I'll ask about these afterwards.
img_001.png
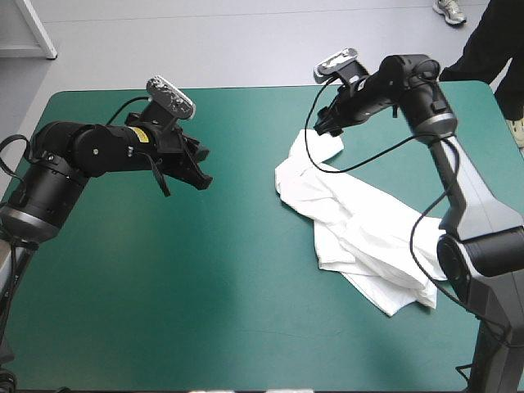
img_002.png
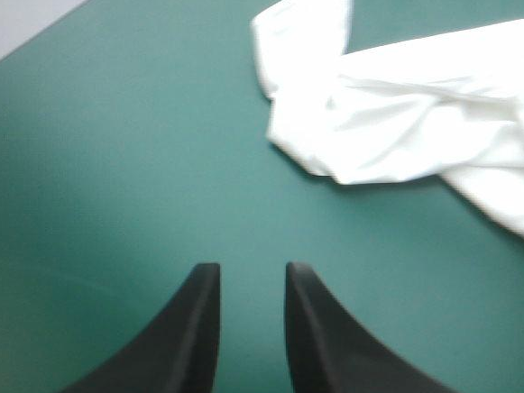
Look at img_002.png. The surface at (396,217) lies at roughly 15.2 inches from the camera.
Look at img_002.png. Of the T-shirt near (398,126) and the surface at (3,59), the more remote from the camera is the surface at (3,59).
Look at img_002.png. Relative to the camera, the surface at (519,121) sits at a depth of 15.7 inches.
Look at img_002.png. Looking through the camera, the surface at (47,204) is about 16.4 inches away.
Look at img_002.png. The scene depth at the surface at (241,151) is 16.5 inches.
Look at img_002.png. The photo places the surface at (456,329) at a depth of 13.9 inches.
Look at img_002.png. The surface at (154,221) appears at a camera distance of 15.8 inches.
